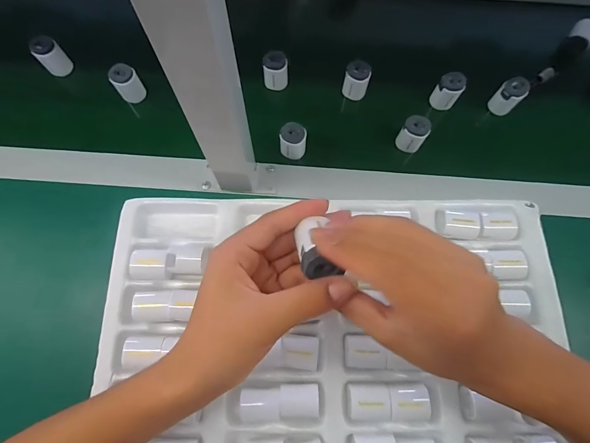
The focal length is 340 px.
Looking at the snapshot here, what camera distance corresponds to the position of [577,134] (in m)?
0.465

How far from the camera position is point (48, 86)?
637 mm

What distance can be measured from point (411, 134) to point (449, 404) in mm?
285

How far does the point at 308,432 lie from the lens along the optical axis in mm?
309

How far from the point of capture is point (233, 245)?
0.230 m

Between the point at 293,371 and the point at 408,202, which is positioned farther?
the point at 408,202

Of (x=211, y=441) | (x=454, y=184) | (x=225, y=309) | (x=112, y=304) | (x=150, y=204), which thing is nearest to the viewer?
(x=225, y=309)

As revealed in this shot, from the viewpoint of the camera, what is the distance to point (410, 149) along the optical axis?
1.372ft

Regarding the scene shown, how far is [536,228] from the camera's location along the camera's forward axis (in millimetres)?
363

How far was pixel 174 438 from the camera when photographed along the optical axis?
30.1 centimetres

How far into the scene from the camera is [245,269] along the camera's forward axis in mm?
231

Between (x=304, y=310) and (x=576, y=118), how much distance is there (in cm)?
49.6

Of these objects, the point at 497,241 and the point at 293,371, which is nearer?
the point at 293,371

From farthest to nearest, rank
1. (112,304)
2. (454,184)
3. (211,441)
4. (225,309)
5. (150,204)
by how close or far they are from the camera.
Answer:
(454,184) > (150,204) > (112,304) > (211,441) > (225,309)

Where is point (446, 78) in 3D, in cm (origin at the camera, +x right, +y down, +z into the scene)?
(18.7, -17.6, 41.6)

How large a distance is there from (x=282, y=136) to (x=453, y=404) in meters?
0.321

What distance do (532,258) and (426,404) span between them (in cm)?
18.9

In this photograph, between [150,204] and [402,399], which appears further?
[150,204]

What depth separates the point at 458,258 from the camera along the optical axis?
18.0 cm

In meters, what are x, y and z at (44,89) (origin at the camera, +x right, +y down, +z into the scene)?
(-0.470, -0.247, 0.632)

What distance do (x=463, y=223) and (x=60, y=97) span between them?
752 millimetres

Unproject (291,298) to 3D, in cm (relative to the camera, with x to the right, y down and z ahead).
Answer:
(-0.2, 4.9, 21.4)

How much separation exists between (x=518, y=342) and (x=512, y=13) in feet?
1.937
